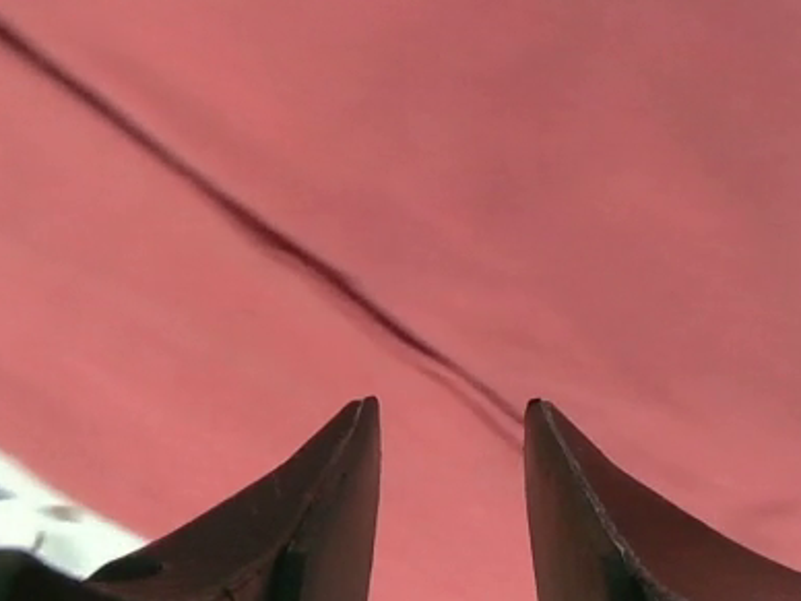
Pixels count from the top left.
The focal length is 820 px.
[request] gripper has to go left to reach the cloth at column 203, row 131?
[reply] Yes.
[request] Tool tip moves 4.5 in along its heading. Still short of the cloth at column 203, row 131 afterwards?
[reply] No.
